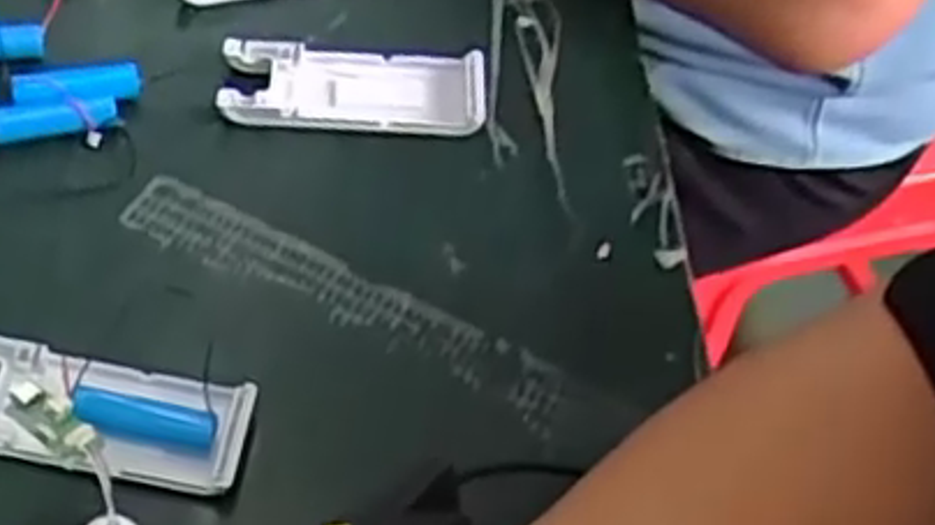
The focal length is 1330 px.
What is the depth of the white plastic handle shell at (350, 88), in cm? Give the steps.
Edges: (219, 88), (486, 100)
True span ≈ 10.6 cm
Span in the image = √((486 - 219)² + (100 - 88)²) = 267 px
Depth = focal length × true span / span in the image = 1330 × 10.6 / 267 = 52.8 cm
